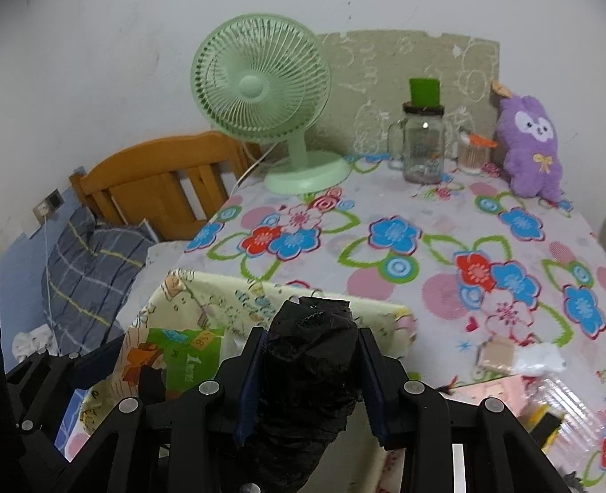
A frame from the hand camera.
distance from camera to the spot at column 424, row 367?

8.3 inches.

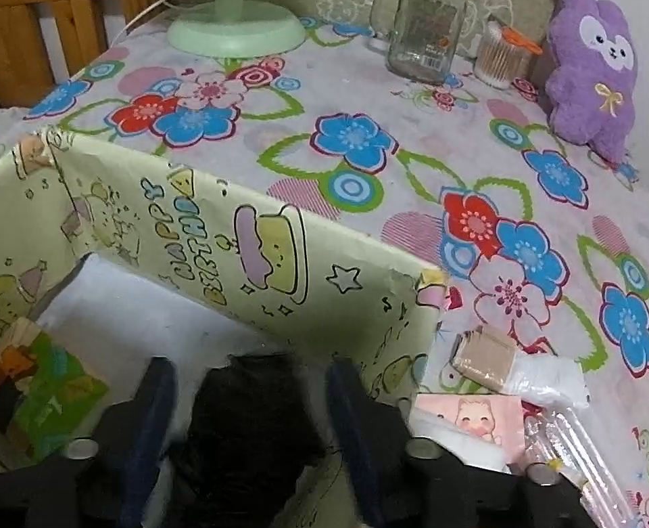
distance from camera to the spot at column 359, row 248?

5.7 inches.

